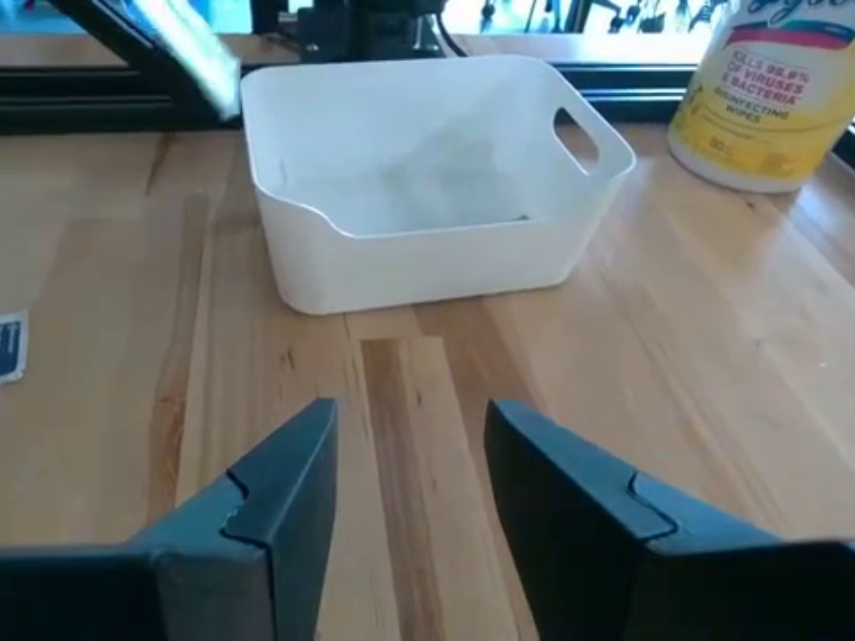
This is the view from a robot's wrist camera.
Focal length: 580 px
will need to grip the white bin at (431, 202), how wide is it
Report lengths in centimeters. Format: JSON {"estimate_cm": 19.1}
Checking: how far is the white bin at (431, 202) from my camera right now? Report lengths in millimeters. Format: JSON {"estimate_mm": 390}
